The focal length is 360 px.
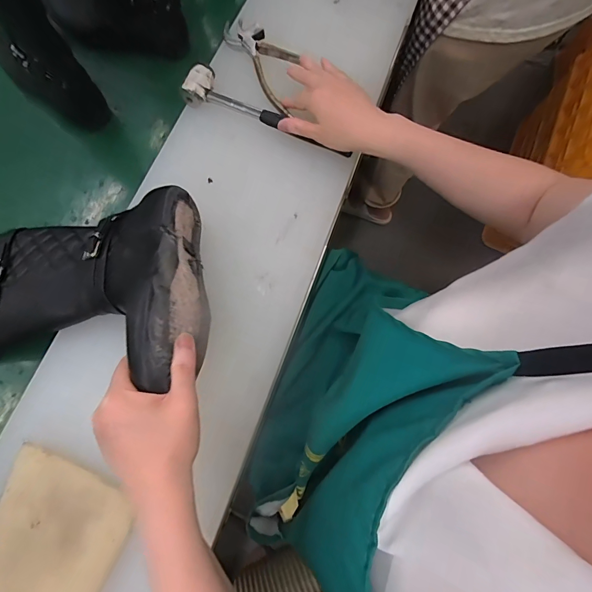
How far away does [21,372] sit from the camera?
0.438 m

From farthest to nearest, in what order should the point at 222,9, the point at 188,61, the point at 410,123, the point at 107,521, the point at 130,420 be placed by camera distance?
the point at 222,9 → the point at 188,61 → the point at 410,123 → the point at 107,521 → the point at 130,420

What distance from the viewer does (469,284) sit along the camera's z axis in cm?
30.2

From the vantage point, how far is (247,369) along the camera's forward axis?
1.384 feet

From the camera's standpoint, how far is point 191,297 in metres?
0.325

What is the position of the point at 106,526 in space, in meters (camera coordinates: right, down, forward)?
(-0.183, 0.223, 0.348)

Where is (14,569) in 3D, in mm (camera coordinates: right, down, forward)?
(-257, 250, 329)

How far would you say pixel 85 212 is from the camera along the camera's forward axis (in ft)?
1.636

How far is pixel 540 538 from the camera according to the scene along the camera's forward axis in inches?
5.58

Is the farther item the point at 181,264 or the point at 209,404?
the point at 209,404

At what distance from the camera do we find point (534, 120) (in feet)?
2.978

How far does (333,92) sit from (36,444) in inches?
19.92

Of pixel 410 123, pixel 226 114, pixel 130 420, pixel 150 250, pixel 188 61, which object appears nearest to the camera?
pixel 130 420

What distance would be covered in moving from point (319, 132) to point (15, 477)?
50.0 cm

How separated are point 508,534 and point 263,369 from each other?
0.303 metres

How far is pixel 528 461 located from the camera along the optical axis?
168 mm

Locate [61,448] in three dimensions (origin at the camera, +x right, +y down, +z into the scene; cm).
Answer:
(-23.7, 15.4, 36.5)

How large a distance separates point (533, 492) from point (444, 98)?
889 mm

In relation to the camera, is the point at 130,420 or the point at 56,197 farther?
the point at 56,197

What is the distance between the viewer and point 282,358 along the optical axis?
1.416 feet

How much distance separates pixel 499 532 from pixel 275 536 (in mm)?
371

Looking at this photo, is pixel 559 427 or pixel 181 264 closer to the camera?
pixel 559 427

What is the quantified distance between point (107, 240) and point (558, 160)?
100.4cm
